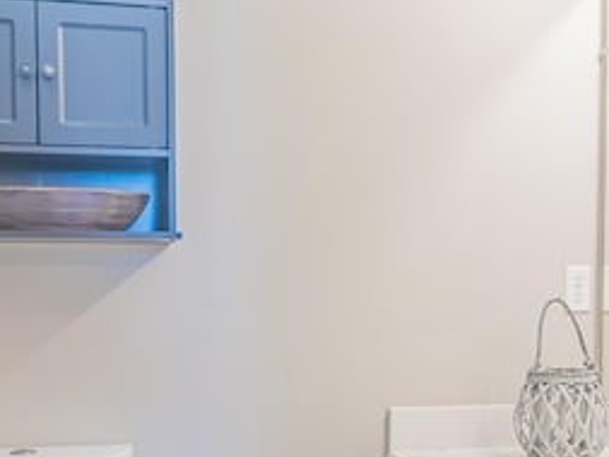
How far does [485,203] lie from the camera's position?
81.6 inches

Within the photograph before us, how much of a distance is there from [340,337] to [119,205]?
25.1 inches

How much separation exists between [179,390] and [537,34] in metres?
1.28

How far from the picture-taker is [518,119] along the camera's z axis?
2114mm

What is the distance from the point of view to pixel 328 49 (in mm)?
1991

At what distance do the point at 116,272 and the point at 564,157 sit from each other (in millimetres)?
1184

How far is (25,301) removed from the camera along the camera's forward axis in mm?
1749

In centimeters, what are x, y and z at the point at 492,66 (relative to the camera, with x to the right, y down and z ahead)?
(47, -40, 211)

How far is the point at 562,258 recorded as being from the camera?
2.12 meters

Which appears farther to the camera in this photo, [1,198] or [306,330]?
[306,330]

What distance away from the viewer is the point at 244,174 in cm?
191

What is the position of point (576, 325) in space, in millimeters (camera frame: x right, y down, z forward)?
(709, 261, 2117)

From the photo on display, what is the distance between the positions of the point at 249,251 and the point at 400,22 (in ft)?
2.23

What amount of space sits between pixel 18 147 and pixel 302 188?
2.18 feet

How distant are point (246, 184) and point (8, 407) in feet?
2.46

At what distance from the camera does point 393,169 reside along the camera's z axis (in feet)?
6.62

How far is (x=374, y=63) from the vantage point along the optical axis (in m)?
2.02

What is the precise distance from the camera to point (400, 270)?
200cm

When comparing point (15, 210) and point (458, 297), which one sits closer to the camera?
point (15, 210)

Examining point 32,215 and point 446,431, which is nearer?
point 32,215

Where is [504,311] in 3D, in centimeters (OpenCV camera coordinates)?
(51, 22, 207)
